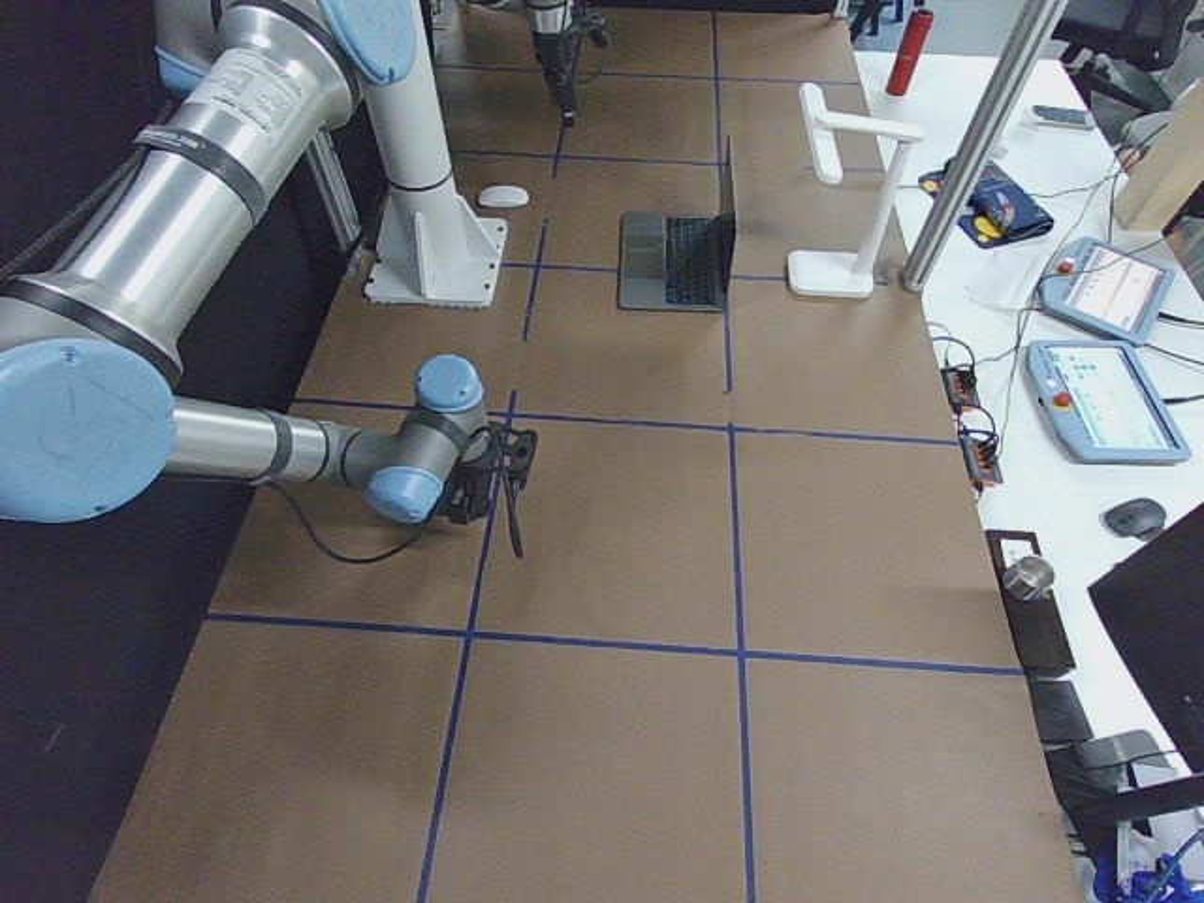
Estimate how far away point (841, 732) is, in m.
0.95
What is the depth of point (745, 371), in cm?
131.4
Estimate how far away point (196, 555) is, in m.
1.18
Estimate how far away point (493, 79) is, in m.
1.93
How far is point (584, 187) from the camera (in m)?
1.63
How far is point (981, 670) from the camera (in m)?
0.99
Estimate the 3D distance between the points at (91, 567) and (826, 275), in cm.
135.2
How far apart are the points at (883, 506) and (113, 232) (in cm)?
107.6
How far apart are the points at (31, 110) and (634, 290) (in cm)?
96.4
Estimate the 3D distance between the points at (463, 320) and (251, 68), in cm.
85.6
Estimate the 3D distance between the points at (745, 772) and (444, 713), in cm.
41.3
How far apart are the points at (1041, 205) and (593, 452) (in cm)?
135.8
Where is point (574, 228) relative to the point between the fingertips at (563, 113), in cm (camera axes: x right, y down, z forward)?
1.7, 18.3, 15.9
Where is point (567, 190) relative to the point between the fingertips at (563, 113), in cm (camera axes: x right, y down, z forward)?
-0.4, 7.1, 23.4
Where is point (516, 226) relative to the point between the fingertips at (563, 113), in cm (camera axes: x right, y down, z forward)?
-11.4, 17.9, 15.7
